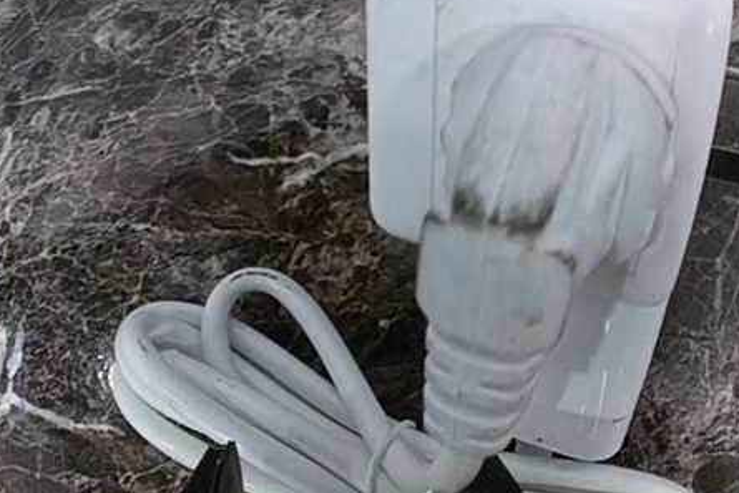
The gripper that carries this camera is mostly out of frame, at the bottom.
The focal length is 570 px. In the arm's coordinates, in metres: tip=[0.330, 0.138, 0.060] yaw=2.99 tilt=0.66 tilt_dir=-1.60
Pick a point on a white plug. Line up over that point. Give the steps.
White plug: at (562, 130)
Where the gripper would land: (385, 444)
Offset right in the image ~ 0.033 m
Offset up in the image ~ 0.059 m
Image right, in the arm's axes = (cos(yaw), sin(yaw)) = (cos(2.99), sin(2.99)) = (-0.989, 0.151)
Image up, in the arm's axes = (-sin(yaw), cos(yaw)) = (-0.151, -0.989)
Move = offset right * image right + offset up * image up = 0.033 * (-0.989, 0.151) + 0.059 * (-0.151, -0.989) = (-0.042, -0.053) m
New position = tip + move = (0.330, 0.138) + (-0.042, -0.053) = (0.288, 0.085) m
Distance to move = sqrt((-0.042)**2 + (-0.053)**2) = 0.068 m
Already lined up (within 0.02 m)? 0.068 >= 0.02, so no
